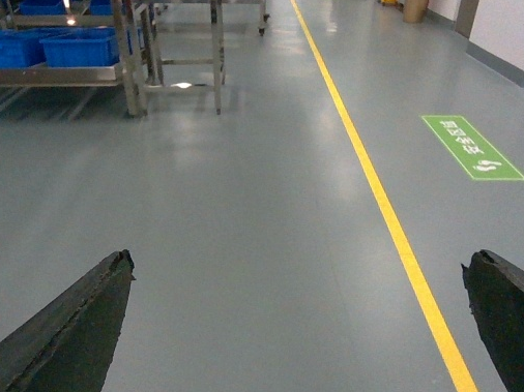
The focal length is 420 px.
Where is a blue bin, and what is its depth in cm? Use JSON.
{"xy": [81, 47], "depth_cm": 228.7}
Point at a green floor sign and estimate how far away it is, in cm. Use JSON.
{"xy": [472, 150], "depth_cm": 226.6}
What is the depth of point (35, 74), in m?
2.315
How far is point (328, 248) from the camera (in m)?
1.590
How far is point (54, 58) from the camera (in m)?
2.305
